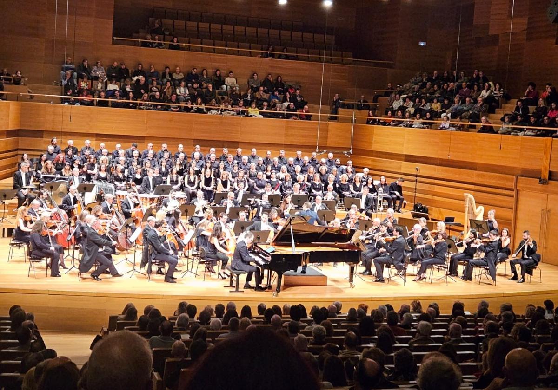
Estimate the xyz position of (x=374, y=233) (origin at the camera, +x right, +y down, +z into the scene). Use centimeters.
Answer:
(188, 76, 1270)

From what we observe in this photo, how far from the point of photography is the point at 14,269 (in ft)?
36.1

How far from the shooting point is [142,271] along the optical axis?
11.8 metres

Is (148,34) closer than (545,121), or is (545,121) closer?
(545,121)

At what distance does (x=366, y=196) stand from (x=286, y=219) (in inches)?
184

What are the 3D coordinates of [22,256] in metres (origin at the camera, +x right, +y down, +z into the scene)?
(-4.79, 1.16, 12.03)

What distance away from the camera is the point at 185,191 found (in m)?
16.4

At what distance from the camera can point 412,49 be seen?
2411cm

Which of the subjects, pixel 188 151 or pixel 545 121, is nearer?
pixel 545 121

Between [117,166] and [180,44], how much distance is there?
307 inches

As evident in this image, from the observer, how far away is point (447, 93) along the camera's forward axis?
19.9 meters

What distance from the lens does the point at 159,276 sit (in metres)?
11.6

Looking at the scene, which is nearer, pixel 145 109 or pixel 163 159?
pixel 163 159

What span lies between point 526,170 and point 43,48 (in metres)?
15.6

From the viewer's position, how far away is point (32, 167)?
51.6 feet

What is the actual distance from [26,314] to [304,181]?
34.8ft

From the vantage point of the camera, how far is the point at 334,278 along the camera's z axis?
12.5 meters

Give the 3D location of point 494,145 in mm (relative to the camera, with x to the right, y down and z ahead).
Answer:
(5626, -1290, 16797)

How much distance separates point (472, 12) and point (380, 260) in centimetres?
1403

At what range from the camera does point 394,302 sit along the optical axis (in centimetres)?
1120

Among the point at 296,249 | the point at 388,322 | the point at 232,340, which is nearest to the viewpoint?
the point at 232,340

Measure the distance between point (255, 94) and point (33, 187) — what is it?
9035 mm

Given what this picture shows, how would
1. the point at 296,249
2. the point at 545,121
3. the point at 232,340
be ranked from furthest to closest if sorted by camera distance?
the point at 545,121 → the point at 296,249 → the point at 232,340
